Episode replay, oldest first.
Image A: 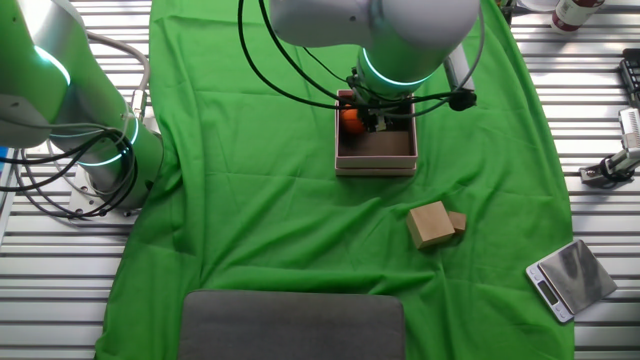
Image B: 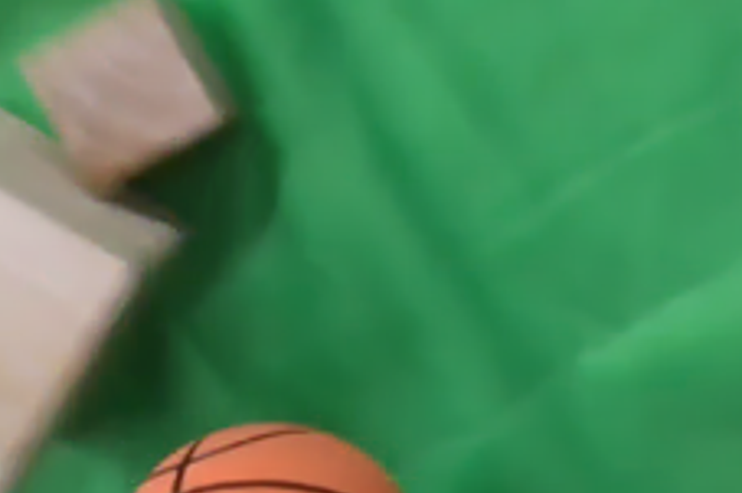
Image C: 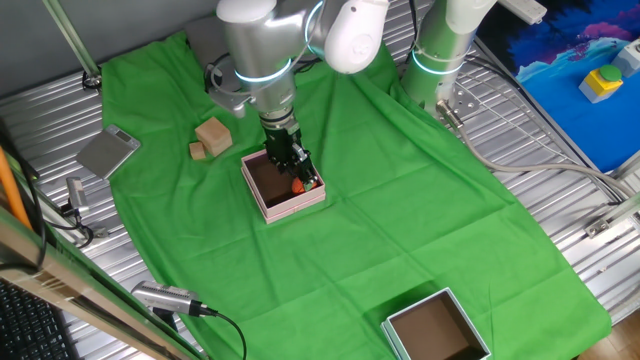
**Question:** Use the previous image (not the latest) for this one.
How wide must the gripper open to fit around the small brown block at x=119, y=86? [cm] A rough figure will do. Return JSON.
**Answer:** {"answer_cm": 3}

